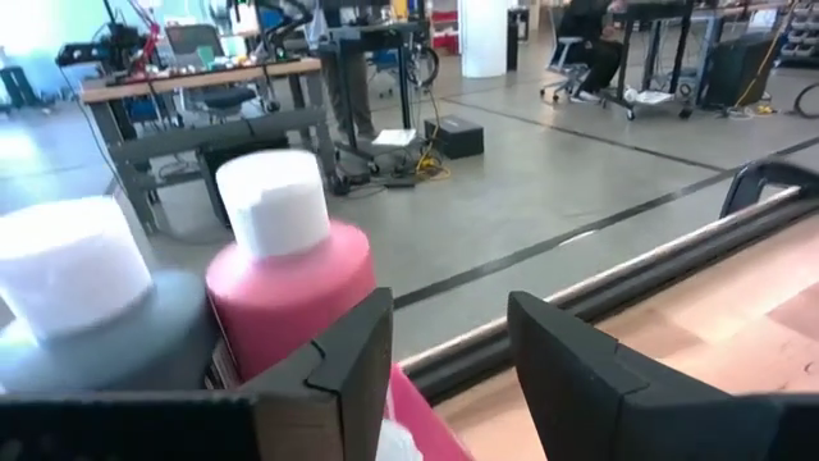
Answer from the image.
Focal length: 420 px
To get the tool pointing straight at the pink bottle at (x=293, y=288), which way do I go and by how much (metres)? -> 0.042m to the left, 0.004m up
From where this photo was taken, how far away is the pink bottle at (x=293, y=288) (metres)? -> 0.110m
